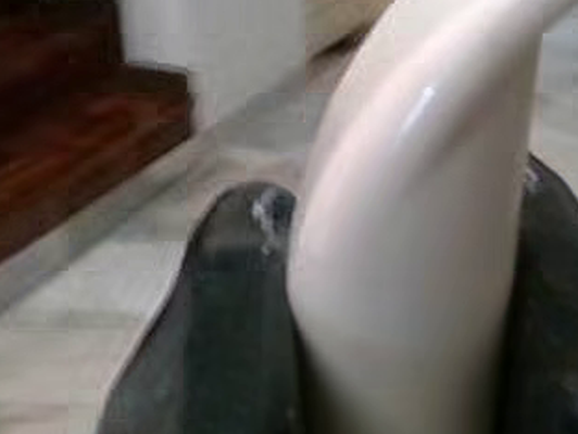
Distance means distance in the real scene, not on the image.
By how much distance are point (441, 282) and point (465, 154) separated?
1.1 cm

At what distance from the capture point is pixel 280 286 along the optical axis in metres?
0.064

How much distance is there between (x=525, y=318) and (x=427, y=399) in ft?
0.037

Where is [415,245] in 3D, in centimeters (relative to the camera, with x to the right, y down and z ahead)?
(1.0, 0.2, 5.8)

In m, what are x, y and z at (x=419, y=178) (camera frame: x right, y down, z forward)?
(0.010, -0.003, 0.056)

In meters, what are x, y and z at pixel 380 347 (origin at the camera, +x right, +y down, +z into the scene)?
(0.008, 0.011, 0.063)

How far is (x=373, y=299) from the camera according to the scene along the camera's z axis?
60 mm

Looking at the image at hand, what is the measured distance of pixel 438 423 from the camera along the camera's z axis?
67mm

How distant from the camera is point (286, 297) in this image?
64 millimetres

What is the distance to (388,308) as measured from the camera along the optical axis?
0.199 feet

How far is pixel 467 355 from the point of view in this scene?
0.064 meters

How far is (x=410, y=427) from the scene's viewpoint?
0.067m

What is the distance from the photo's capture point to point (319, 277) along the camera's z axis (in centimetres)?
6.2

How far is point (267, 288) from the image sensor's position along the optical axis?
6.4 centimetres
